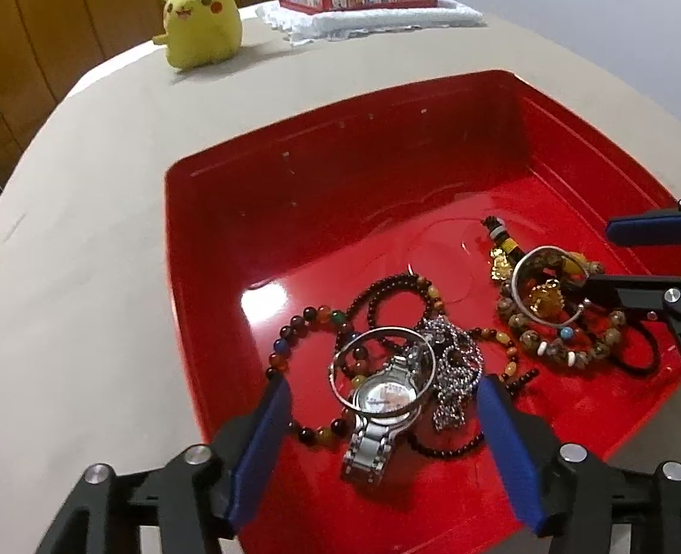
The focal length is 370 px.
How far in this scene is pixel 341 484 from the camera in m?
0.150

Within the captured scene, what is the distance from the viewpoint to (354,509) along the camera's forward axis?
0.468 feet

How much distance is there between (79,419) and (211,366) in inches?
5.17

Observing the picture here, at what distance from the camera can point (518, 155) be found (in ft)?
0.836

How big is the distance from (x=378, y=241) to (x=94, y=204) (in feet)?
0.950

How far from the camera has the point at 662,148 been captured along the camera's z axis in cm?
27.2

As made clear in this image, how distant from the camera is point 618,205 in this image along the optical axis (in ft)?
0.603

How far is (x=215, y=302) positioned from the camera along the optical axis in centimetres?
19.5

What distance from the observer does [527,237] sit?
21.7 cm

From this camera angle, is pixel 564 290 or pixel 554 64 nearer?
pixel 564 290

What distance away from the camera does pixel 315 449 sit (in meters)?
0.161

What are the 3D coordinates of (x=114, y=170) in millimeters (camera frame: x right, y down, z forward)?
(-250, -115, 337)

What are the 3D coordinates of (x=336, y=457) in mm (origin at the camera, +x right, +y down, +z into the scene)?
(-3, 84, 158)

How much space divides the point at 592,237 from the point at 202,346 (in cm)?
24.6

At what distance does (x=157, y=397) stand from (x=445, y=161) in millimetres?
252

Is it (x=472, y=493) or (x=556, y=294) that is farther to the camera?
(x=556, y=294)

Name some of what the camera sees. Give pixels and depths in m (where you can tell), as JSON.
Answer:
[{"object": "red tray", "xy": [324, 188], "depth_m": 0.249}, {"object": "folded white cloth", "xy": [373, 20], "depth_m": 0.481}, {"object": "ball chain", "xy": [457, 375]}, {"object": "silver watch", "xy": [382, 406], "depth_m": 0.152}, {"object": "yellow plush toy", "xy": [201, 26], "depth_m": 0.420}, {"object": "silver bangle", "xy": [385, 363]}]

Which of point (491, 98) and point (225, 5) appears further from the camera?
point (225, 5)
